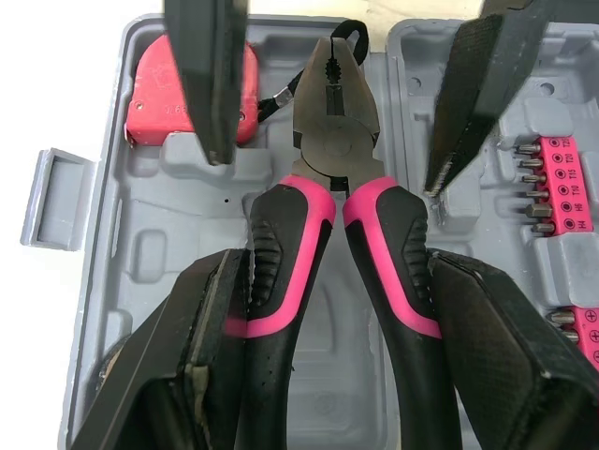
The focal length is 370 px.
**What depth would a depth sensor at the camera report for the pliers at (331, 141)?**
about 10.5 centimeters

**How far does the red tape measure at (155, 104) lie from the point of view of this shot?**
about 16.1 centimeters

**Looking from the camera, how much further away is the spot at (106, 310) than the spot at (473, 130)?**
about 5.1 centimeters

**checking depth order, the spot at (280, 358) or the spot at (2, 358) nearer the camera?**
the spot at (280, 358)

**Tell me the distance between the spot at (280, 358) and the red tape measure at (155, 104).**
about 13.2 centimeters

